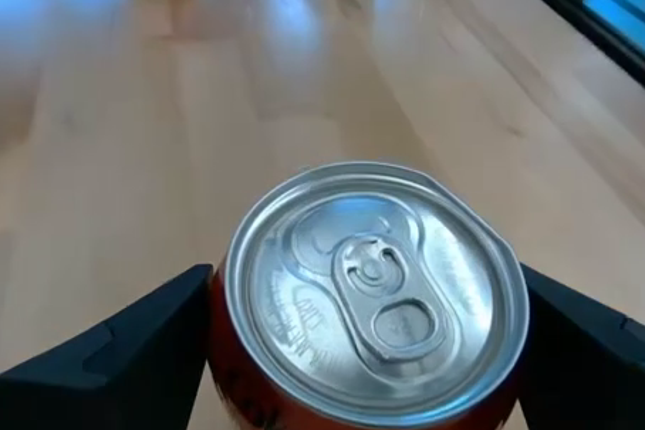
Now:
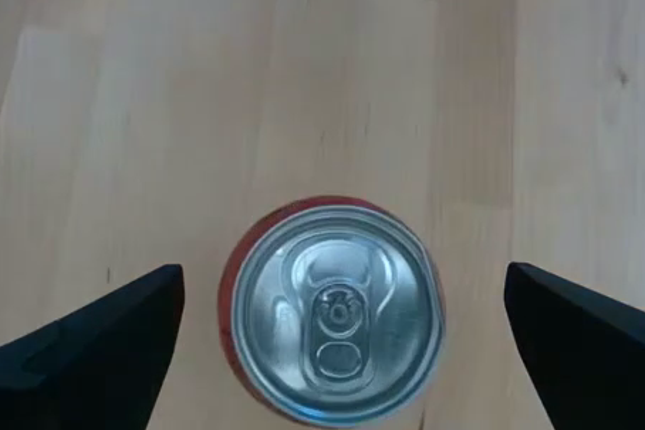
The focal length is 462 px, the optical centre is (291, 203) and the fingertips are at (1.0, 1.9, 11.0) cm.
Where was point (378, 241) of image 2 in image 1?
[377, 193]
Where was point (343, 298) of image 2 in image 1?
[368, 252]
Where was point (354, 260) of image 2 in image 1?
[359, 213]
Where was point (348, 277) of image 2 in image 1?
[362, 231]
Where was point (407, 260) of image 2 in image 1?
[417, 197]
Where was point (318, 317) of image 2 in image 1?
[349, 282]
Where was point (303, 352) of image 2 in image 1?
[353, 335]
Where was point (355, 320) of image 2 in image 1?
[397, 268]
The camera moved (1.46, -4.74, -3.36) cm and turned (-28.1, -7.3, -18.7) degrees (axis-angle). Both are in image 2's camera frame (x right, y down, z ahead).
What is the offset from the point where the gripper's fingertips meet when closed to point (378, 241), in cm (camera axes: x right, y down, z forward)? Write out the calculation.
Match in image 1: (377, 193)
Lens distortion: small
Without the rotation = (377, 193) rotated by (28.1, 7.3, 18.7) degrees = (495, -11)
Shift in y = -11 - 241 = -252 px
Pixels from centre = -11 - 203 = -214 px
Depth = (focal length * move down - pixels from centre * move ahead) / shift = (462 * (-4.74) - (-214) * (-3.36)) / (-252) = (-2189.88 - 719.04) / (-252) = -2908.92 / (-252) = 11.5 cm
Right of the camera = (x - centre x) * depth / focal length = (378 - 291) * 11.5 / 462 = 2.2 cm
Down from the camera = (y - centre y) * depth / focal length = (241 - 203) * 11.5 / 462 = 0.9 cm
From the fingertips = (right, down, depth) - fingertips = (2.2, 0.9, 11.5) - (1.0, 1.9, 11.0) = (1.2, -1.0, 0.5) cm
Between the fingers? maybe
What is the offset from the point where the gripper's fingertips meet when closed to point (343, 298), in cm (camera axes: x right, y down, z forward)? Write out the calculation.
Match in image 1: (368, 252)
Lens distortion: small
Without the rotation = (368, 252) rotated by (28.1, 7.3, 18.7) degrees = (454, 54)
Shift in y = 54 - 298 = -244 px
Pixels from centre = 54 - 203 = -149 px
Depth = (focal length * move down - pixels from centre * move ahead) / shift = (462 * (-4.74) - (-149) * (-3.36)) / (-244) = (-2189.88 - 500.64) / (-244) = -2690.52 / (-244) = 11.0 cm
Right of the camera = (x - centre x) * depth / focal length = (343 - 291) * 11.0 / 462 = 1.2 cm
Down from the camera = (y - centre y) * depth / focal length = (298 - 203) * 11.0 / 462 = 2.3 cm
From the fingertips = (right, down, depth) - fingertips = (1.2, 2.3, 11.0) - (1.0, 1.9, 11.0) = (0.2, 0.4, 0.0) cm
Between the fingers? yes
